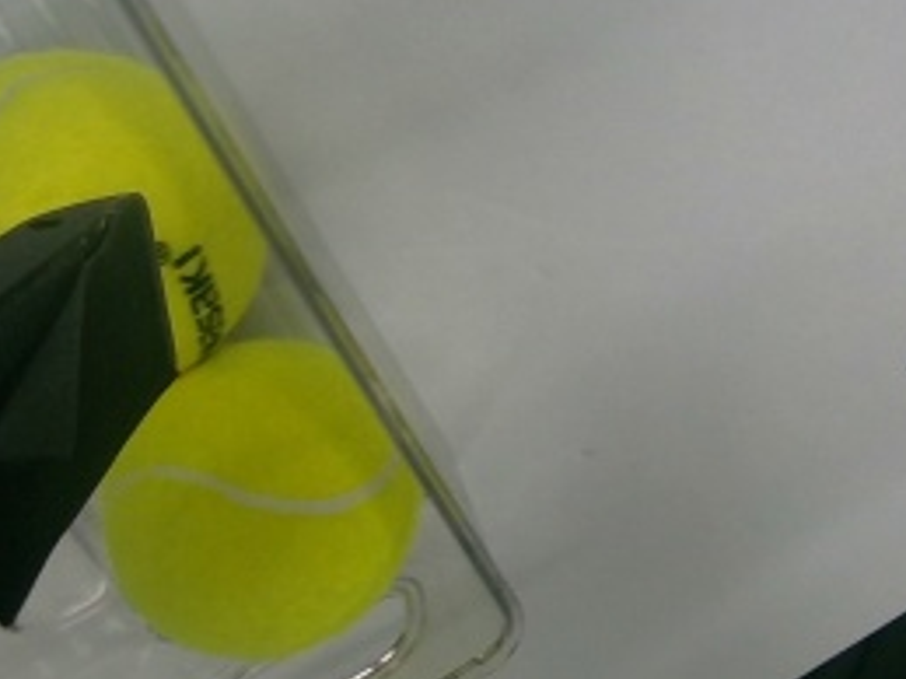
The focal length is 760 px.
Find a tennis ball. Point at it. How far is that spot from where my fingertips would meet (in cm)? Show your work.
Where the fingertips would meet: at (544, 237), depth ≈ 10.8 cm
Tennis ball: at (260, 495), depth ≈ 13.8 cm
Ahead = object depth − fingertip depth = 13.8 − 10.8 = 3.0 cm
Right of the fingertips ≈ -5.0 cm
Down from the fingertips ≈ 4.6 cm
Total distance = √(ahead² + right² + down²) = √(3.0² + (-5.0)² + 4.6²) = 7.4 cm
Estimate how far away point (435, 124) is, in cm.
19.7
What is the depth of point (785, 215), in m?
0.224
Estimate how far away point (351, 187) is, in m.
0.196
